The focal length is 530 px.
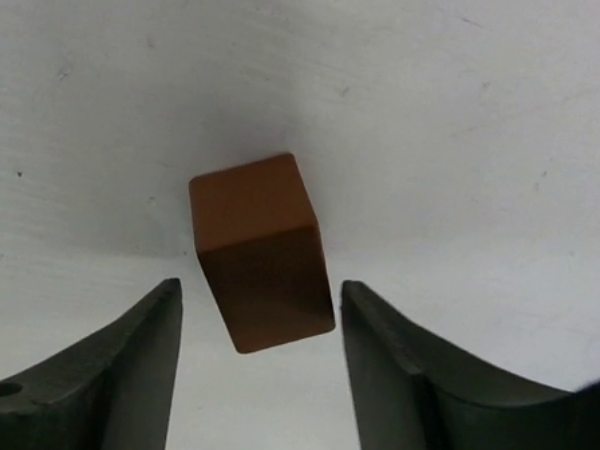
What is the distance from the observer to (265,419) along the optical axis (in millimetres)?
230

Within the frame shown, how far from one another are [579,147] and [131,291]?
0.14 meters

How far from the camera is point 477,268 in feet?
0.62

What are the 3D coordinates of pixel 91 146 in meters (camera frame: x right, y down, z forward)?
(-0.051, -0.019, 0.127)

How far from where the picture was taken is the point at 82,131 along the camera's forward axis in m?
0.12

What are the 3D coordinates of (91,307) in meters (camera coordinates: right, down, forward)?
(-0.066, 0.026, 0.163)

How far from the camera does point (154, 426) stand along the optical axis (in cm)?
10.6

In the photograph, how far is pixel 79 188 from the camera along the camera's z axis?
0.438ft

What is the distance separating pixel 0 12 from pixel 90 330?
103mm

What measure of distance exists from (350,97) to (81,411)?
97mm

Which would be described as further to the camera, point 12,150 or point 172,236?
point 172,236

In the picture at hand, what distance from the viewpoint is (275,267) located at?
12.5 centimetres

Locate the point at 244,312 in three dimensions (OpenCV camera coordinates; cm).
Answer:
(-1.4, 2.2, 13.3)

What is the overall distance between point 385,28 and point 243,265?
0.211 feet

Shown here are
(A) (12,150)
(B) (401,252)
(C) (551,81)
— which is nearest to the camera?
(A) (12,150)

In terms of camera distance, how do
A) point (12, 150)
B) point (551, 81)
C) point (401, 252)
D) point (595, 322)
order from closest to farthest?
point (12, 150)
point (551, 81)
point (401, 252)
point (595, 322)

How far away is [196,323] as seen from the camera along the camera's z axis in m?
0.18

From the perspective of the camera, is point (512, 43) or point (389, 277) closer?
point (512, 43)

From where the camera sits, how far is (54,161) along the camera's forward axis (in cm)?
12.7

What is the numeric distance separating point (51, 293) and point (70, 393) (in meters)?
0.10

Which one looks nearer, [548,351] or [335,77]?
[335,77]

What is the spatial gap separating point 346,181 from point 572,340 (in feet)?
0.50

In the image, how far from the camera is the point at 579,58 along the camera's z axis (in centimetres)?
14.0
